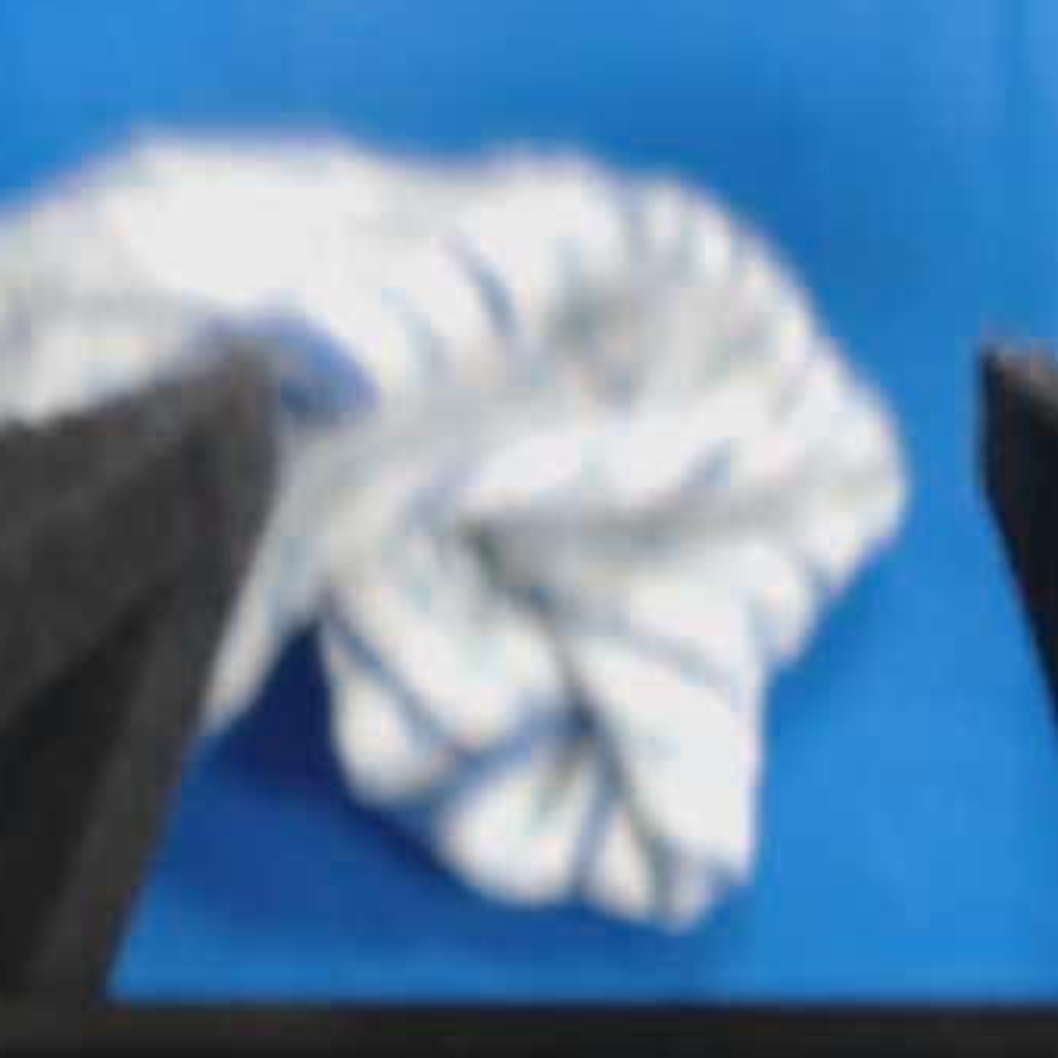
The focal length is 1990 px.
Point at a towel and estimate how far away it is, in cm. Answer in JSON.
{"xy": [454, 522], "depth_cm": 28.5}
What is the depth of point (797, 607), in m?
0.310
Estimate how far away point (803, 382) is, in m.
0.332
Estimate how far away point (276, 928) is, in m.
0.296
